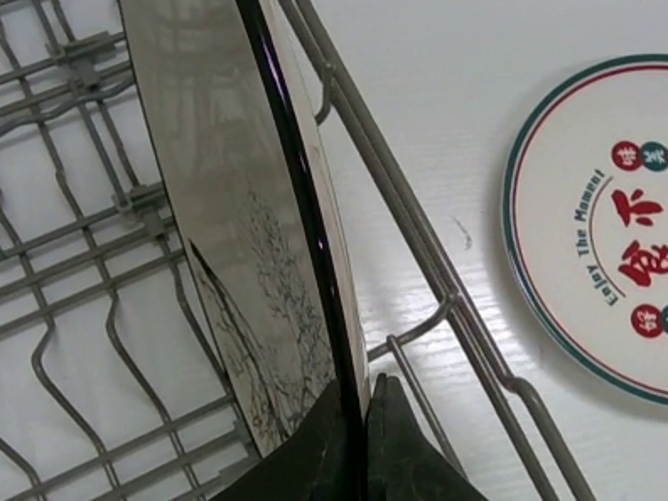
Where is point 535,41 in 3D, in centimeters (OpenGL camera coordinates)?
(10.7, 11.0, -35.3)

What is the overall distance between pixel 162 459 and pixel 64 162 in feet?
0.478

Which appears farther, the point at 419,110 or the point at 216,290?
the point at 419,110

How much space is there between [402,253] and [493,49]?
0.124m

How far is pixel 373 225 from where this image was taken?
317 mm

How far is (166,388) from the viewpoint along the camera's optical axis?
29.1cm

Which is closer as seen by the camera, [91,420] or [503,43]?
[91,420]

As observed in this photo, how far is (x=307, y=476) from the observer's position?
8.8 cm

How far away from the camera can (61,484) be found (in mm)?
278

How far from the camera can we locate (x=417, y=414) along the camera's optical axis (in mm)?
288

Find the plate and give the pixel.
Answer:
[226,184]

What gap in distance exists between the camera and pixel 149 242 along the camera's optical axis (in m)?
0.313

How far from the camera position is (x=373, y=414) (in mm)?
116

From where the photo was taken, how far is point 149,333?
29.9 cm

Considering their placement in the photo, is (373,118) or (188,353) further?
(373,118)

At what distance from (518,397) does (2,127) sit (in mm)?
269

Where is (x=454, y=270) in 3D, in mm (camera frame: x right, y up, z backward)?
(56, -10, -307)

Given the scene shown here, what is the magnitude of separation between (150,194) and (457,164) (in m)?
0.146
